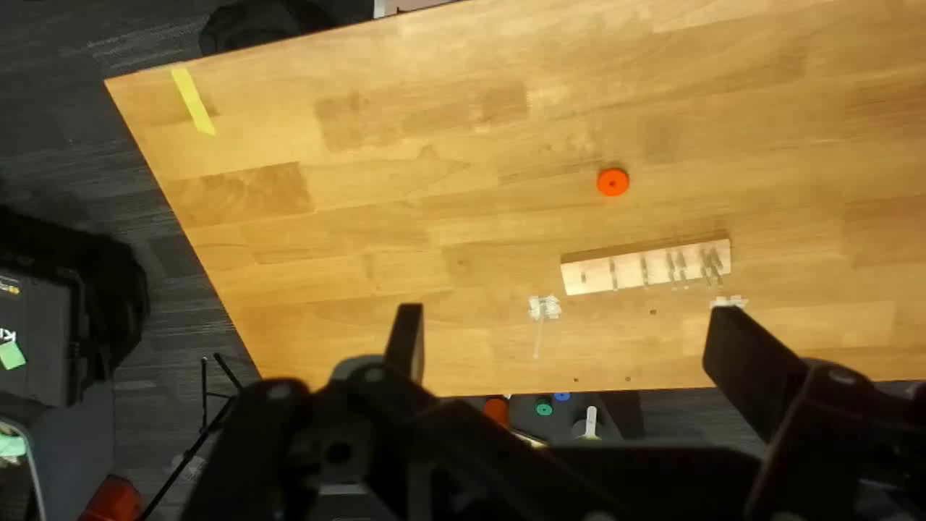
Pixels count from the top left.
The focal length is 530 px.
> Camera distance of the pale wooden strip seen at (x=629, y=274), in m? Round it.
Roughly 0.73 meters.
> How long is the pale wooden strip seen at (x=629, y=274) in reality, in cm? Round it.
I'd guess 22 centimeters.
